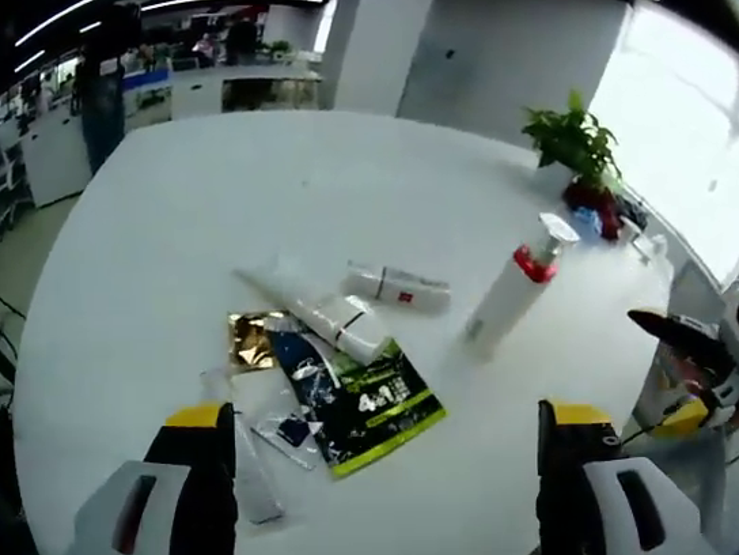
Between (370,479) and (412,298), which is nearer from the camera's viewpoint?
(370,479)

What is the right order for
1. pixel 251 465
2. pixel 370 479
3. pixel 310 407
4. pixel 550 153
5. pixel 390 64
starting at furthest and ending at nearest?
pixel 390 64, pixel 550 153, pixel 310 407, pixel 370 479, pixel 251 465

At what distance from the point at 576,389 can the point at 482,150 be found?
100.0 cm

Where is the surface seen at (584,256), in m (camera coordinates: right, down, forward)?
(0.531, -0.055, 0.568)

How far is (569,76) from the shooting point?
4.882ft

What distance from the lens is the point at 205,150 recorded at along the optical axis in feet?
1.726

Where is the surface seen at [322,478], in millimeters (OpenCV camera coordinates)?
(-37, 153, 180)

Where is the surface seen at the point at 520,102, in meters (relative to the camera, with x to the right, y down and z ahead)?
(1.339, -1.576, 1.973)

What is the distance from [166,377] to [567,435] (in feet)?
0.931

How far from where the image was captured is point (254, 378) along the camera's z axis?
227 millimetres

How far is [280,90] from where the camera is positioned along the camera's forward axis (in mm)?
2626

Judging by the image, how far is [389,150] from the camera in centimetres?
70.3

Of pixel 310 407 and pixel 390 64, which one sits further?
pixel 390 64

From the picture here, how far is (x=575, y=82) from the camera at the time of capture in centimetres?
147.1

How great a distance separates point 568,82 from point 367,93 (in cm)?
184.0

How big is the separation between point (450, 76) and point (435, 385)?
3.238 metres

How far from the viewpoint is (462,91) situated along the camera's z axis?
2.423m

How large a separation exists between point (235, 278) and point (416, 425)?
24.2cm

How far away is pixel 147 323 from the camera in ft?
0.757

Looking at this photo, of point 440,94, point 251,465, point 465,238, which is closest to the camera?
point 251,465

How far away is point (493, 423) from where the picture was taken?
0.238 metres

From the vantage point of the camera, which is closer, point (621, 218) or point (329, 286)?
point (329, 286)

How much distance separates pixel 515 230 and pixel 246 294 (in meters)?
0.518
